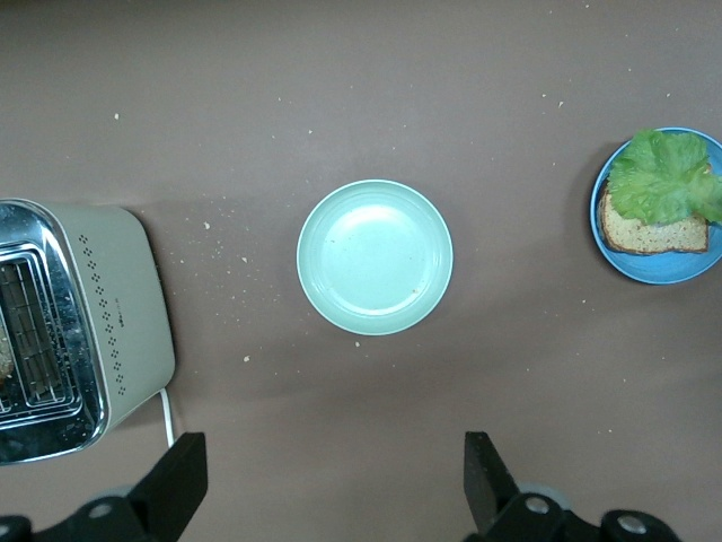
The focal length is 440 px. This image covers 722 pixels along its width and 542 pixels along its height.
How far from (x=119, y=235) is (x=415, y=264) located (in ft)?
1.171

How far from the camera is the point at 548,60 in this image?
55.6 centimetres

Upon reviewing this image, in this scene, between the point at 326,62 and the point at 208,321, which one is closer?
the point at 326,62

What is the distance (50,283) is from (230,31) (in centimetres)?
36.8

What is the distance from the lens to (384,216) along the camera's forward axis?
0.568m

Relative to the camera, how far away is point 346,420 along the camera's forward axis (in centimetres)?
60.7

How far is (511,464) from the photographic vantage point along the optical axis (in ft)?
2.027

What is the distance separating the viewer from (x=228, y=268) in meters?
0.580

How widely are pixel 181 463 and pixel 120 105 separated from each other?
1.858 feet

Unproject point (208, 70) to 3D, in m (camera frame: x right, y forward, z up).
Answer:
(-0.198, 0.550, 0.260)

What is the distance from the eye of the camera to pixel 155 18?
1.779ft

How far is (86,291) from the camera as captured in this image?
0.416 m

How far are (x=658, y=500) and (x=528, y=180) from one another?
50.0cm

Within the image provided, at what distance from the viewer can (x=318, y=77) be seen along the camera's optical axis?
0.554m

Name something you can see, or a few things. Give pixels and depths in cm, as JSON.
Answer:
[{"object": "mint plate", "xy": [376, 256], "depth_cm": 57.5}, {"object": "toaster", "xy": [113, 305], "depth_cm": 45.2}]

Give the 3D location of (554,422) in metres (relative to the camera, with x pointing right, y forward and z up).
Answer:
(0.268, 0.612, -0.207)

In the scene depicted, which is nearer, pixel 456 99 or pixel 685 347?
pixel 456 99
